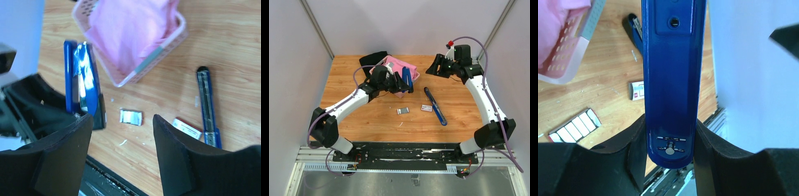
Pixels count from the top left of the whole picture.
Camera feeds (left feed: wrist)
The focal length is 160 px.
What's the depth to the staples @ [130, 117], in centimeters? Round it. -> 47 centimeters.
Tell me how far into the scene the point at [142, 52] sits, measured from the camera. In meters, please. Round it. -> 0.36 meters.
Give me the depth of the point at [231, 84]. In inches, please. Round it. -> 13 inches.
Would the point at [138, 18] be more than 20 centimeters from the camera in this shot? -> Yes.
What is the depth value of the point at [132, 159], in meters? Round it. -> 0.48 meters.
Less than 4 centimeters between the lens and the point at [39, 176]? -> No.
